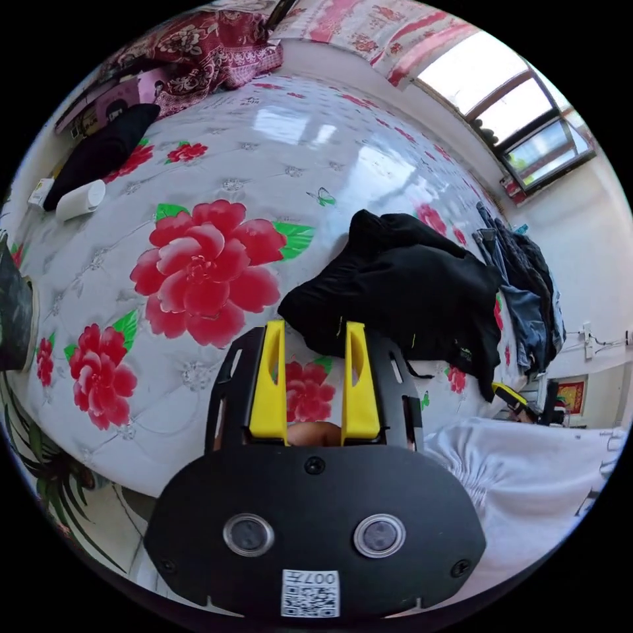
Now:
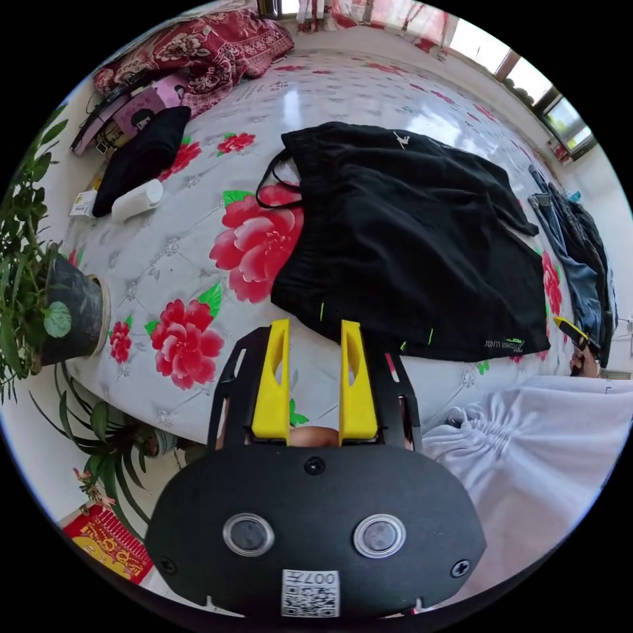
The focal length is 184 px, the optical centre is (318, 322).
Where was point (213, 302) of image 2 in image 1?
[127, 333]
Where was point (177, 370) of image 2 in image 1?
[93, 407]
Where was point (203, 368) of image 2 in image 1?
[117, 409]
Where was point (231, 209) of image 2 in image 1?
[161, 225]
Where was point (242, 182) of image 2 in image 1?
[179, 196]
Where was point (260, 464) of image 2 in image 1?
on the gripper
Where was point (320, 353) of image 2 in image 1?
hidden
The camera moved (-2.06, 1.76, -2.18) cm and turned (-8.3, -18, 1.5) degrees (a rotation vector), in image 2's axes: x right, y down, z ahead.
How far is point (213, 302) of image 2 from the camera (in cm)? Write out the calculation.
Match in image 1: (127, 333)
Lens distortion: too large to triangulate
Depth ≈ 21.9 cm
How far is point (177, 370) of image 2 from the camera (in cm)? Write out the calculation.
Match in image 1: (93, 407)
Lens distortion: too large to triangulate
Depth ≈ 20.6 cm
